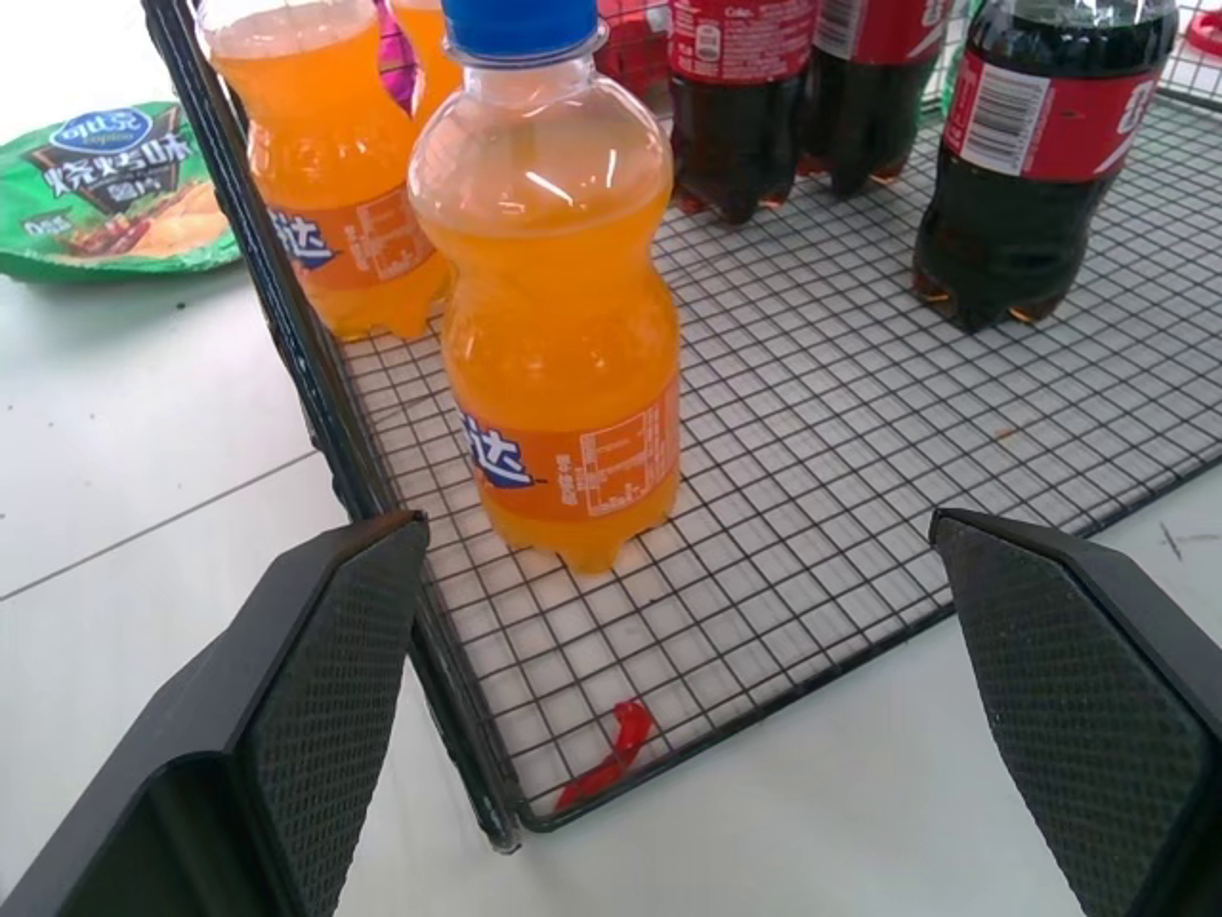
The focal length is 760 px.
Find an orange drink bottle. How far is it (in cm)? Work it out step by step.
Pixel: (550, 325)
Endpoints: (451, 290), (663, 282)
Size in pixels = √((663 − 451)² + (290 − 282)²) = 212 px
Real size ≈ 5.0 cm
Depth = focal length × real size / size in pixels = 760 × 5.0 / 212 = 17.9 cm
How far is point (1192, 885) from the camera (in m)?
0.060
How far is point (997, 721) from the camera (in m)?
0.088
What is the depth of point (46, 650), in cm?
22.3
